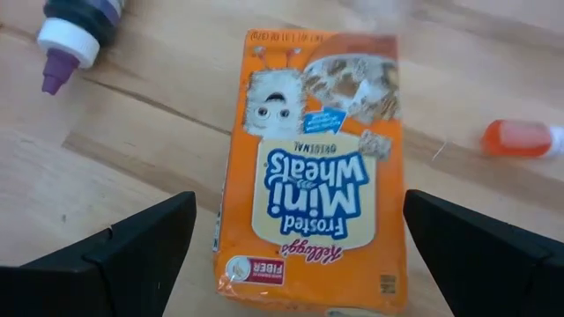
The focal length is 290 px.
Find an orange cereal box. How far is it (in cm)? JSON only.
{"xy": [318, 167], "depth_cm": 11.9}
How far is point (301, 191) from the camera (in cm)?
11.7
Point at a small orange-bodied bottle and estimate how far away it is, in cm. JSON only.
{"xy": [520, 139], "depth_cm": 14.9}
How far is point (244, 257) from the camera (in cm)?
11.1
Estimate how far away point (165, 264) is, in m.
0.084
